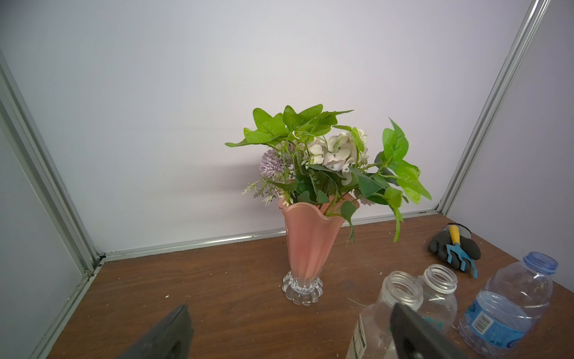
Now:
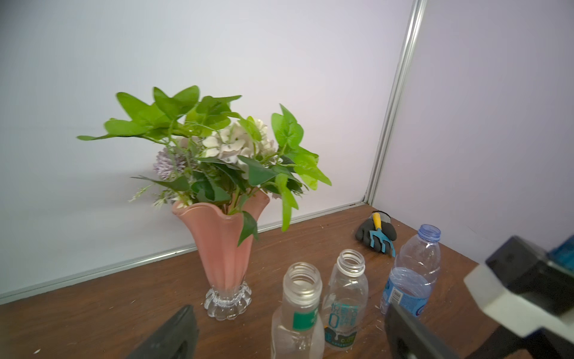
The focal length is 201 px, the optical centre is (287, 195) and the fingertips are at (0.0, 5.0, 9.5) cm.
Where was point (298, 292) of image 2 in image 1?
[399, 298]
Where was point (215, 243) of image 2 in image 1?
[306, 238]
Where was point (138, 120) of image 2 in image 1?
[261, 129]
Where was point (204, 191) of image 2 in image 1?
[309, 193]
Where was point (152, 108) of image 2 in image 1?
[274, 120]
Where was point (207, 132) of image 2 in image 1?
[312, 140]
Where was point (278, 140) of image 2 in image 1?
[385, 154]
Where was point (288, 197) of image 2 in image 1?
[397, 210]
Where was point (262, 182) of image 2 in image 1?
[372, 193]
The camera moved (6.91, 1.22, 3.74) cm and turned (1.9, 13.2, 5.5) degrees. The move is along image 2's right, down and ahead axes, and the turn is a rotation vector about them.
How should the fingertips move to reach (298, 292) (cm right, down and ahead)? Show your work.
In image 1: (399, 298)
Lens distortion: small
With the camera's turn undone = (399, 298) rotated by (-1.9, -13.2, -5.5) degrees = (354, 288)
Parallax in x = 354 - 298 = 56 px
Pixels from centre = 354 - 287 = 67 px
Depth = (focal length * move right - pixels from centre * move ahead) / parallax = (201 * 6.91 - 67 * 3.74) / 56 = (1388.91 - 250.58) / 56 = 1138.33 / 56 = 20.3 cm
Right of the camera: about 1.1 cm
Down from the camera: about 9.2 cm
Offset = (right, down, depth) - fingertips = (1.1, 9.2, 20.3) - (0.0, 5.0, 9.5) = (1.1, 4.2, 10.8) cm
Between the fingers? no
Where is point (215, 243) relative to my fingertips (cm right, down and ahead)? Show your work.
In image 1: (306, 238)
Lens distortion: small
With the camera's turn undone = (306, 238) rotated by (-1.9, -13.2, -5.5) degrees = (264, 245)
Parallax in x = 264 - 215 = 49 px
Pixels from centre = 264 - 287 = -23 px
Depth = (focal length * move right - pixels from centre * move ahead) / parallax = (201 * 6.91 - (-23) * 3.74) / 49 = (1388.91 - (-86.02)) / 49 = 1474.93 / 49 = 30.1 cm
Right of the camera: about -10.8 cm
Down from the camera: about 6.7 cm
Offset = (right, down, depth) - fingertips = (-10.8, 6.7, 30.1) - (0.0, 5.0, 9.5) = (-10.8, 1.7, 20.6) cm
Between the fingers? no
